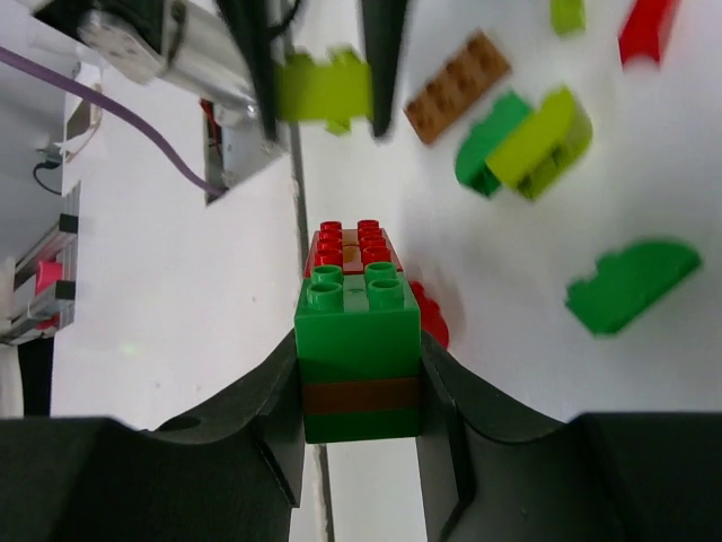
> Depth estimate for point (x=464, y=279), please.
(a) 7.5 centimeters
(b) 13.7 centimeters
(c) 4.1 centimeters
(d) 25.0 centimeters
d
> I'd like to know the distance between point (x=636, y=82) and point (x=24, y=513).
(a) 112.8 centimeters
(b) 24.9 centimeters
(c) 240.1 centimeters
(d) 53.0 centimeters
b
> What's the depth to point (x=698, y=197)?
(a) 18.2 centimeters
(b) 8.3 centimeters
a
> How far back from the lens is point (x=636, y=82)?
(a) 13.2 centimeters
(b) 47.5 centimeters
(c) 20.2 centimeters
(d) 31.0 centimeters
c
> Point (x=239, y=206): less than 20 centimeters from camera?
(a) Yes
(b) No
b
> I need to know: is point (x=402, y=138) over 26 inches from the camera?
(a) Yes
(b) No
b
